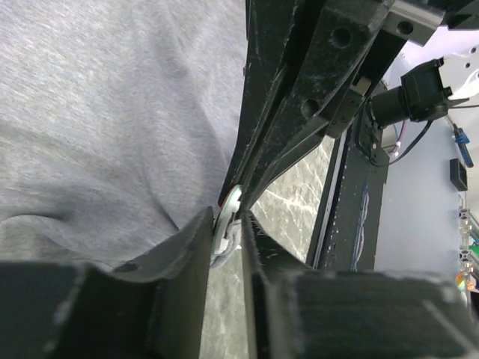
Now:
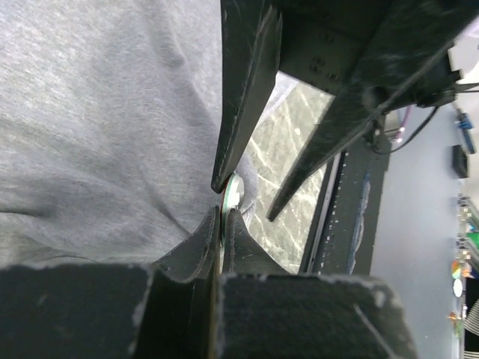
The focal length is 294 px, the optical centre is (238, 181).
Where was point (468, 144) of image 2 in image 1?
[466, 158]
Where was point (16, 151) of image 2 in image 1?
[40, 161]
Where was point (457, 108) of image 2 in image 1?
[453, 123]
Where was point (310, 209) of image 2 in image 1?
[311, 219]
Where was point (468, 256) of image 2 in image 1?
[472, 269]
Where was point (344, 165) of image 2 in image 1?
[343, 177]
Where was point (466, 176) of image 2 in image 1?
[465, 189]
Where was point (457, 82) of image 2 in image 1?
[449, 98]
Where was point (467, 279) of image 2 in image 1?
[471, 293]
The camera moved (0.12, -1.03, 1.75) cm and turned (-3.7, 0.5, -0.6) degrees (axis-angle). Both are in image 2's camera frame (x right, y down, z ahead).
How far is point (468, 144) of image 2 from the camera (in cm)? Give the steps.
In image 1: (466, 158)
Lens distortion: small
Corrected for the turn = (466, 158) rotated by (3.7, -0.5, 0.6) degrees = (464, 141)
Disparity in x = 464 - 468 = -4 px, too small to triangulate
Depth by eye ≈ 86.4 cm
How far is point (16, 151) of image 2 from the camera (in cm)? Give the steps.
In image 1: (40, 161)
Lens distortion: small
Corrected for the turn = (40, 161) rotated by (3.7, -0.5, 0.6) degrees = (35, 140)
Disparity in x = 35 - 16 = 19 px
Pixels from centre = 35 - 238 = -203 px
Depth = (focal length × move right - pixels from centre × move ahead) / disparity = (294 × 0.12 - (-203) × 1.75) / 19 = (35.28 - (-355.25)) / 19 = 390.53 / 19 = 20.6 cm
